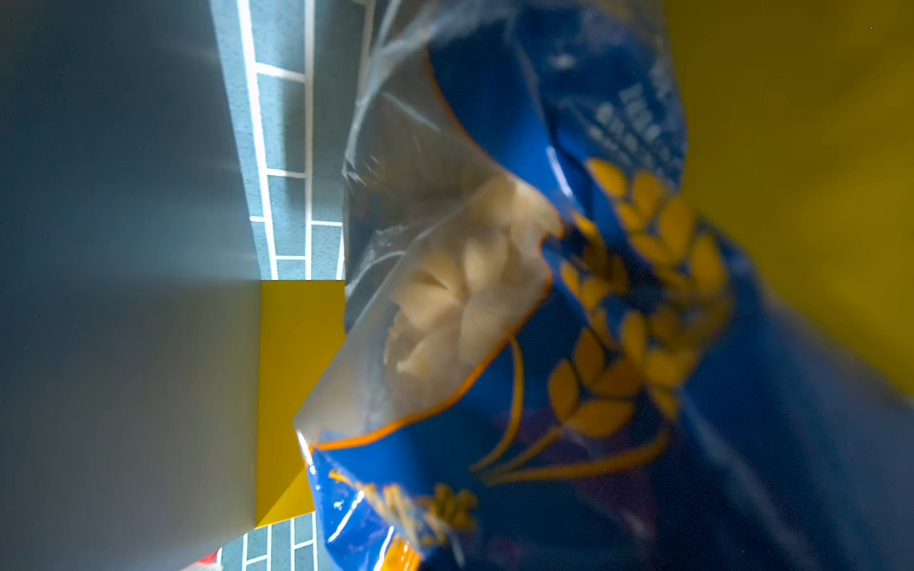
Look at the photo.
how far to the blue pasta bag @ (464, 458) from the fingertips
Answer in millimeters.
27 millimeters
